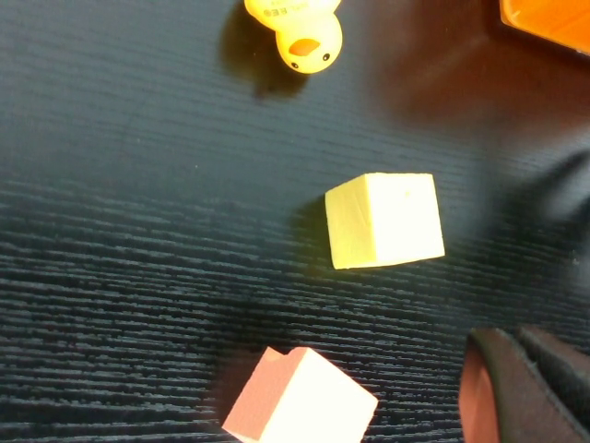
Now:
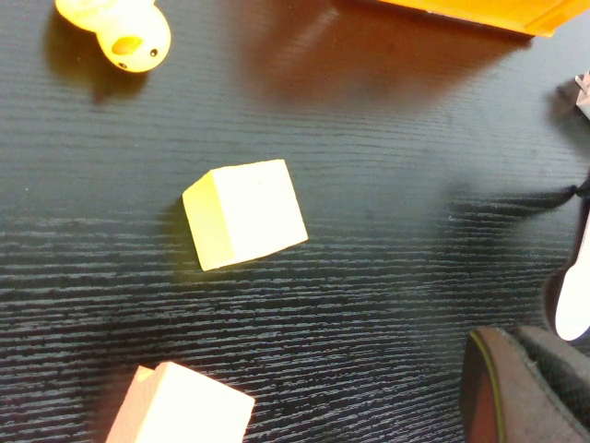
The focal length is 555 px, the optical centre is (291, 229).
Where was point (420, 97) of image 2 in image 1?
[560, 134]
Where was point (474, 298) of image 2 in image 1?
[588, 347]
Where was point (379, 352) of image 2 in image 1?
hidden
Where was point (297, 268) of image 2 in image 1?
[419, 283]
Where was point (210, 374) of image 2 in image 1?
hidden
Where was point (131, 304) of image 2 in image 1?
[268, 287]
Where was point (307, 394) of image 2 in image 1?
[414, 408]
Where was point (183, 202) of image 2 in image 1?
[325, 201]
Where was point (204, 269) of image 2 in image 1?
[335, 267]
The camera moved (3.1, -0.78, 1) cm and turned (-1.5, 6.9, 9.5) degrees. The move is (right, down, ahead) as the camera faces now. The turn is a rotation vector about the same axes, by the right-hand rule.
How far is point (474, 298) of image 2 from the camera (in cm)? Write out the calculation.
Match in image 1: (588, 347)
Lens distortion: small
Without the rotation = (588, 347) rotated by (1.5, -6.9, -9.5) degrees = (519, 284)
Shift in x = 519 - 474 = 45 px
Pixels from centre = 519 - 291 = 228 px
Depth = (focal length * move right - pixels from centre * move ahead) / shift = (555 * 3.1 - 228 * 1) / 45 = (1720.5 - 228) / 45 = 1492.5 / 45 = 33.2 cm
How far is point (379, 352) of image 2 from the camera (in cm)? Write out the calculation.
Match in image 1: hidden, so can't triangulate
Depth: about 29.2 cm
